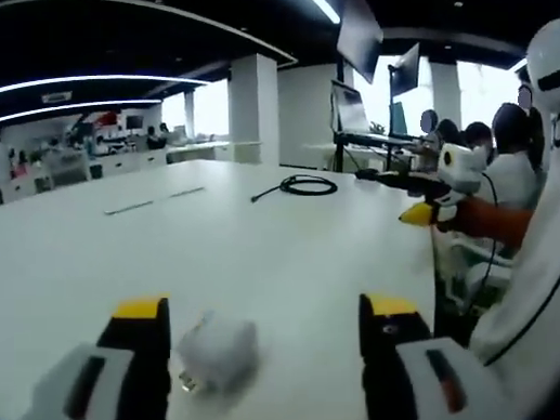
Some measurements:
- Estimate depth: the spot at (x=354, y=311). Tell me briefly.
- 0.19 m.
- Between the small white charger @ (x=218, y=350) and the spot at (x=134, y=78), which is at greater depth? Tell me briefly.
- I think the spot at (x=134, y=78).
- Between the spot at (x=92, y=106) and the spot at (x=416, y=300), which is further from where the shot was taken? Tell me briefly.
- the spot at (x=92, y=106)
- Say the depth of the spot at (x=435, y=88). Tell me briefly.
- Estimated at 3.32 m.
- What's nearer the camera in this picture, the spot at (x=340, y=17) or the spot at (x=198, y=156)? Tell me briefly.
- The spot at (x=340, y=17) is nearer.
